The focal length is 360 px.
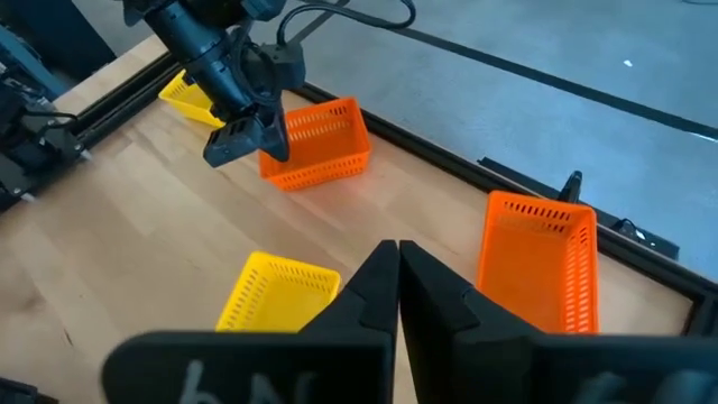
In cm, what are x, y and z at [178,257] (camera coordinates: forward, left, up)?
(50.2, 25.3, -8.2)

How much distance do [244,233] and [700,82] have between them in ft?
6.549

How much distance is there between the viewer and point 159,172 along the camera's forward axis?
0.594 m

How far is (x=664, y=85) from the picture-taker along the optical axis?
60.53 inches

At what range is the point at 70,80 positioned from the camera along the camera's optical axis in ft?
6.972

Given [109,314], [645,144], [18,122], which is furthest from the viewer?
[645,144]

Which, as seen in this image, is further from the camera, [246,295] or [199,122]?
[199,122]

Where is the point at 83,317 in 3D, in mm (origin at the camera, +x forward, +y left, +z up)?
(473, 367, -157)

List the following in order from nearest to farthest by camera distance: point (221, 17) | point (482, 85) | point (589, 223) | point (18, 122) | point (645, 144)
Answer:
point (221, 17)
point (589, 223)
point (18, 122)
point (645, 144)
point (482, 85)

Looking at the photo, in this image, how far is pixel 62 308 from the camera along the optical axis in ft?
1.588

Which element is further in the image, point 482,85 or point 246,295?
point 482,85

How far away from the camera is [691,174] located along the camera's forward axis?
1.317 m

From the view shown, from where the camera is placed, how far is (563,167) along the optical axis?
139.9 cm

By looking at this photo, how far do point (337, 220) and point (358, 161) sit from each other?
0.293 ft

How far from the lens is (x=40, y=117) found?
0.607m

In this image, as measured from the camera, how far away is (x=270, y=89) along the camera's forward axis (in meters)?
0.378

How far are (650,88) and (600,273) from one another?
5.247ft

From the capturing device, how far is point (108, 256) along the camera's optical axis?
20.41 inches

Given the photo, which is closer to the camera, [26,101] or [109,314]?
[109,314]

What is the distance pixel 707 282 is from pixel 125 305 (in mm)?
695

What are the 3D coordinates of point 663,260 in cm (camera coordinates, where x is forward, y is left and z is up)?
(40.1, -34.6, -7.0)

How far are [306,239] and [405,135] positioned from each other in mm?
216

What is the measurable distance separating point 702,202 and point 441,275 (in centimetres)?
168.6
